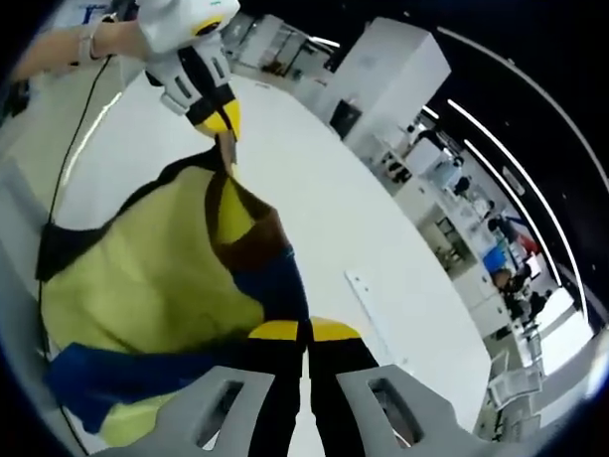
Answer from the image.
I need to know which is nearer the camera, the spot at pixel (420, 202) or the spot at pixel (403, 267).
The spot at pixel (403, 267)

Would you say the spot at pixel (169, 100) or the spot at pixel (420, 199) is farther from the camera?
The spot at pixel (420, 199)

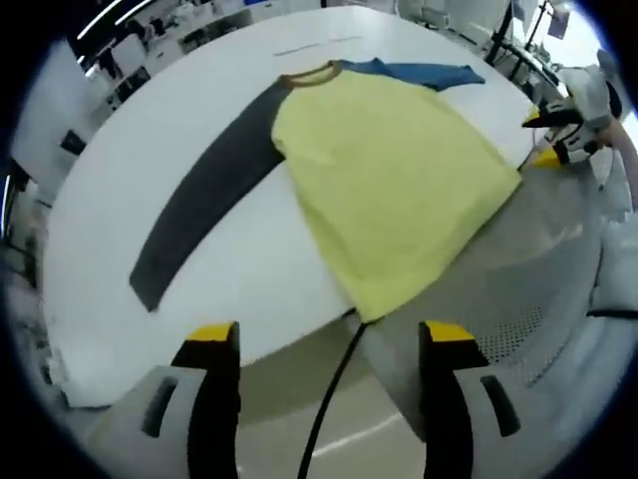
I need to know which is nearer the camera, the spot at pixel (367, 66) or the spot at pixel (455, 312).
The spot at pixel (455, 312)

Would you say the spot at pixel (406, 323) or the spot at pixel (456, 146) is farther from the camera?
The spot at pixel (456, 146)

